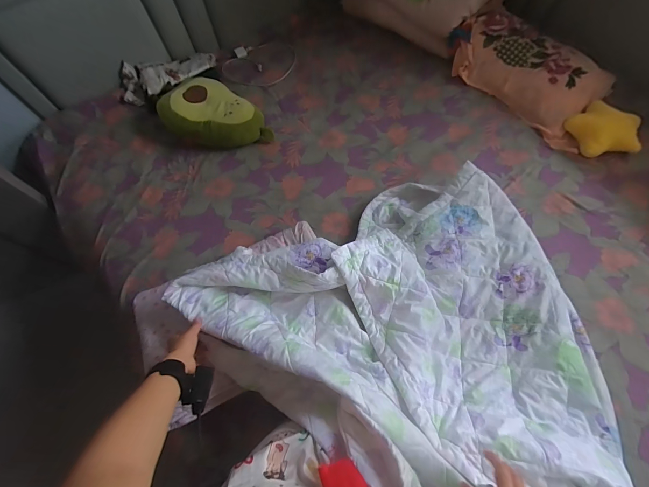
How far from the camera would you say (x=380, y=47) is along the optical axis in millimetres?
1214

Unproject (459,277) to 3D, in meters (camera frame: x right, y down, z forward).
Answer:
(0.328, 0.081, 0.734)

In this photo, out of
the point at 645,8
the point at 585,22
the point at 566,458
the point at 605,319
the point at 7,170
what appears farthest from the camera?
the point at 585,22

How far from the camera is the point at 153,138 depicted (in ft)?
3.47

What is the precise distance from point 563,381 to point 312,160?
846 millimetres

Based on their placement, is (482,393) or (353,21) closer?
(482,393)

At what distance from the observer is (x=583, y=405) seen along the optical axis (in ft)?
1.90

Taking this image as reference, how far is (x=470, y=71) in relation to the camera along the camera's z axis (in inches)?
44.06

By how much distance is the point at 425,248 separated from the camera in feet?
2.56

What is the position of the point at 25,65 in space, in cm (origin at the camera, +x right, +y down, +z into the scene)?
(-92.7, -55.0, 93.9)

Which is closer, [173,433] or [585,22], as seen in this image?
[173,433]

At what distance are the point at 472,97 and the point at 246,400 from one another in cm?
119.8

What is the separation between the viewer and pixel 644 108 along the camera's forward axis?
1.00 metres

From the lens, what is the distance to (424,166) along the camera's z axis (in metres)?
0.98

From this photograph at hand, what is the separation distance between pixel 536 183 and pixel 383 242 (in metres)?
0.59

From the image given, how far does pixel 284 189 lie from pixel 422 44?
0.82 m

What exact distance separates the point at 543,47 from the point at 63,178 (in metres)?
1.68

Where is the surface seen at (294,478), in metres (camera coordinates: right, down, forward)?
(-0.047, 0.361, 0.466)

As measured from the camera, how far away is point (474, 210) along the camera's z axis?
80.7 cm

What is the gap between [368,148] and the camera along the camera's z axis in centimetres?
102.5

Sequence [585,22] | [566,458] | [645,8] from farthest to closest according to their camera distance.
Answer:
[585,22], [645,8], [566,458]

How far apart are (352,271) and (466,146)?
0.65 metres

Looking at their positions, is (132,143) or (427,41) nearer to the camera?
(132,143)
